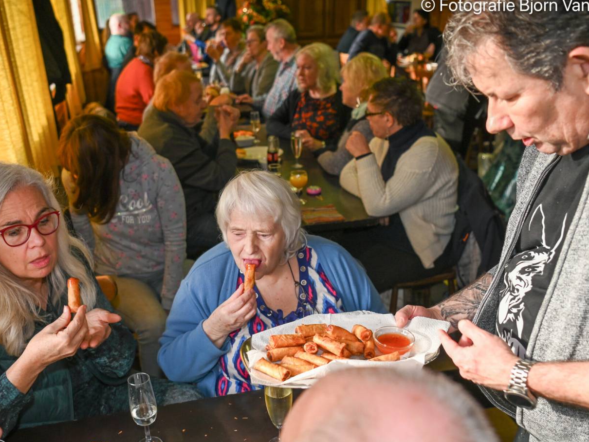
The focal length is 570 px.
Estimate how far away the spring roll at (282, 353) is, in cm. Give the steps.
Opposite edges: (268, 359), (301, 346)
Actual size: about 12.4 cm
Apparent size = sqrt((301 - 268)^2 + (359 - 346)^2) = 35 px
Depth = focal length * actual size / apparent size = 570 * 12.4 / 35 = 201.9 cm
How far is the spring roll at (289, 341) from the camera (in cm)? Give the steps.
Opposite edges: (269, 342), (306, 339)
Actual size: about 13.4 cm
Apparent size = sqrt((306 - 269)^2 + (342 - 339)^2) = 37 px
Depth = focal length * actual size / apparent size = 570 * 13.4 / 37 = 206.4 cm
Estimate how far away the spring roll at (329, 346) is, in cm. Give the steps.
Opposite edges: (312, 338), (350, 354)
Actual size: about 14.3 cm
Apparent size = sqrt((350 - 312)^2 + (354 - 338)^2) = 41 px
Depth = focal length * actual size / apparent size = 570 * 14.3 / 41 = 198.8 cm
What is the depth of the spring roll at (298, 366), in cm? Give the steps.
Opposite edges: (282, 358), (311, 369)
Actual size: about 10.3 cm
Apparent size = sqrt((311 - 282)^2 + (369 - 358)^2) = 31 px
Depth = focal length * actual size / apparent size = 570 * 10.3 / 31 = 189.4 cm
